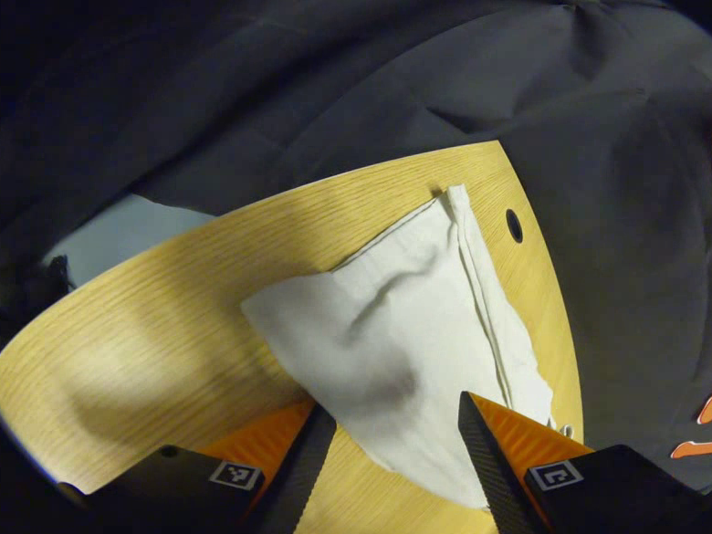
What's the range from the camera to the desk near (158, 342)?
9.9 centimeters
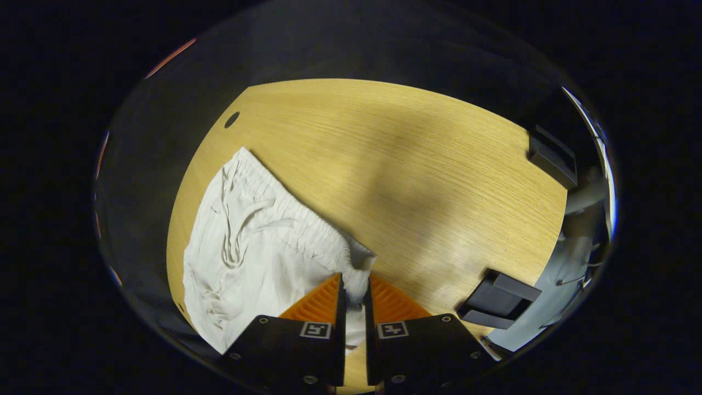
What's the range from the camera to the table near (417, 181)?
14.4 centimeters
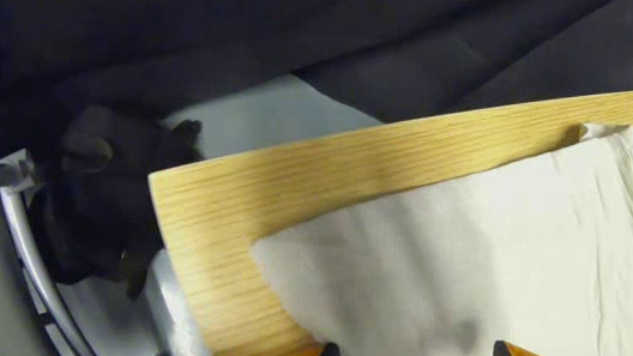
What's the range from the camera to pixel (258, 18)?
53.7 centimeters
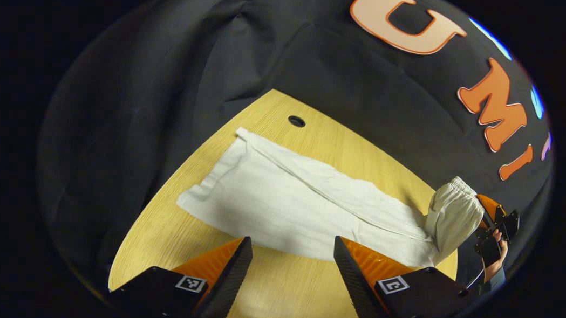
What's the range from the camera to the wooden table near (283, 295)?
17.4 centimeters
